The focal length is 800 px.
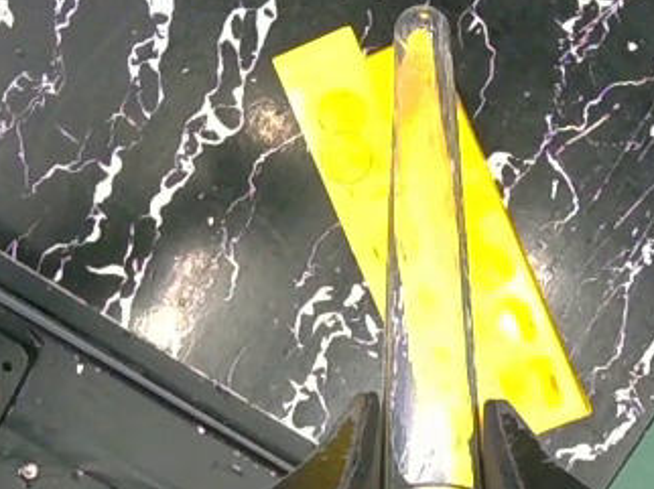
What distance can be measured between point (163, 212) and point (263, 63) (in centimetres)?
10.2

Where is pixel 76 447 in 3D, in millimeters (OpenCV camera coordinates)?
(-149, 122, 492)

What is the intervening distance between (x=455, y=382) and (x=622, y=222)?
33.3 cm

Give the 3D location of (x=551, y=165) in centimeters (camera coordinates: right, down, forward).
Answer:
(12.7, -4.5, 44.1)

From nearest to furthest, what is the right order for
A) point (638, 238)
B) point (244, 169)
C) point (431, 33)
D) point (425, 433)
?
point (425, 433) → point (431, 33) → point (638, 238) → point (244, 169)

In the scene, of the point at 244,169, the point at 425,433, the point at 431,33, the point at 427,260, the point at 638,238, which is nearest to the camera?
the point at 425,433

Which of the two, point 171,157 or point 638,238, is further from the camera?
point 171,157

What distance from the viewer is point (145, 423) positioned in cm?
48.7

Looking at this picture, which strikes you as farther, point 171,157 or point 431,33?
point 171,157

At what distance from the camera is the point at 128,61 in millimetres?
480

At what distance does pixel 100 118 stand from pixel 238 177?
0.086 m

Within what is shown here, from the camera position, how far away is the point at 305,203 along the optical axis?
46.6 cm

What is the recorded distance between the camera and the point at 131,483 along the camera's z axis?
19.21 inches

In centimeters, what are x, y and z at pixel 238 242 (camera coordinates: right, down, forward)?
(-5.0, 0.0, 47.3)

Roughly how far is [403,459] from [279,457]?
1.202 ft

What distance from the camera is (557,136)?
1.445 feet

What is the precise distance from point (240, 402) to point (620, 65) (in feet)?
0.961

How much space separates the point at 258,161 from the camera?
1.540ft

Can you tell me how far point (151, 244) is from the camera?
1.582 ft

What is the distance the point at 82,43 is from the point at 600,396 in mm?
359

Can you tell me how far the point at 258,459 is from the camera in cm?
47.8

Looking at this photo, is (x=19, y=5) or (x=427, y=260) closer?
(x=427, y=260)

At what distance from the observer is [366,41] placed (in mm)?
457
